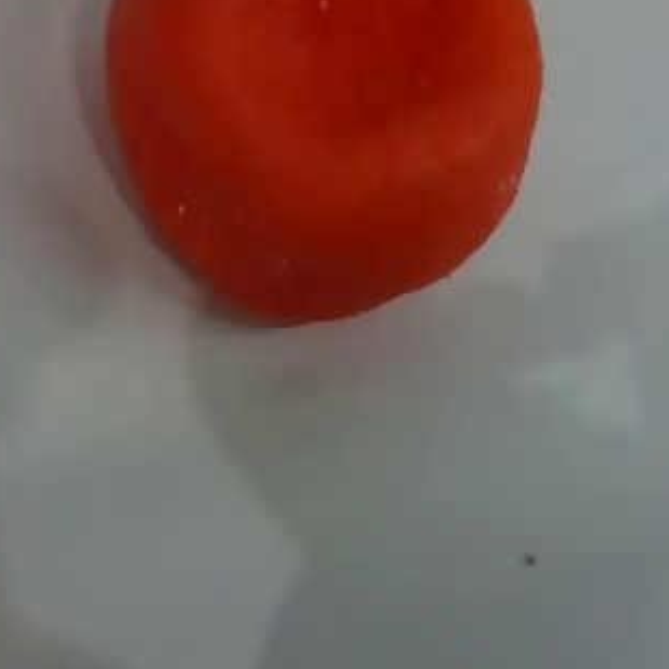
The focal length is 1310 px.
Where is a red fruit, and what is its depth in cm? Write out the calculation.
Location: (326, 74)
Edges: (113, 117), (536, 117)
Span in the image = 536 - 113 = 423 px
Actual span ≈ 7.7 cm
Distance from the camera = focal length × actual span / span in the image = 1310 × 7.7 / 423 = 23.8 cm
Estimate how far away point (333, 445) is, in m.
0.263
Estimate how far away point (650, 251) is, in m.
0.303
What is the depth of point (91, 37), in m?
0.271
